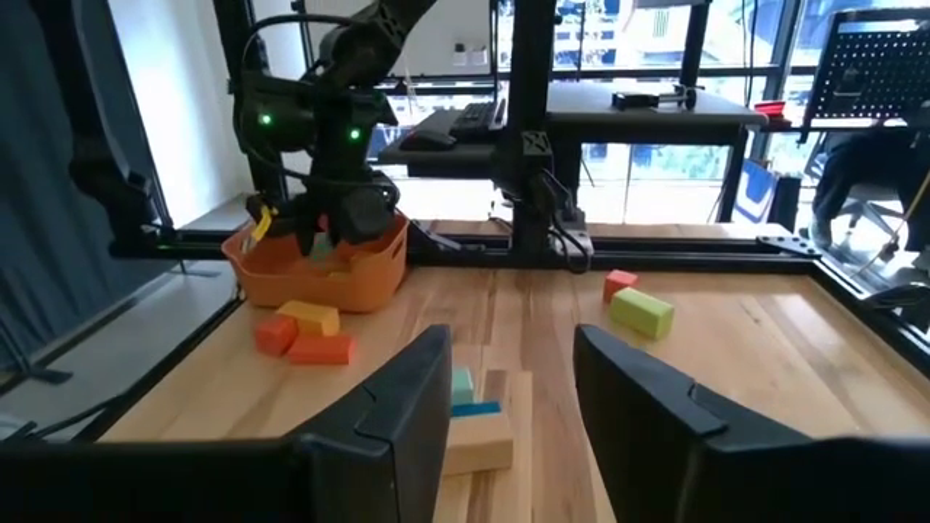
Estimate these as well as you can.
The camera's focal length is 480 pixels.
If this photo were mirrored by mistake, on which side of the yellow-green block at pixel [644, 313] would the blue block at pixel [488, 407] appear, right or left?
right
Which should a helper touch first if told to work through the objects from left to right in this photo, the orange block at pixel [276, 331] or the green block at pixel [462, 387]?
the orange block
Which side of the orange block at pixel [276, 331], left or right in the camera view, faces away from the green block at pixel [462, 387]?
left
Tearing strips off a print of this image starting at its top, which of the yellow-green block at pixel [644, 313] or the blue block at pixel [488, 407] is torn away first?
the yellow-green block
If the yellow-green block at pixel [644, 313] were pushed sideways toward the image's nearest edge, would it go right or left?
right
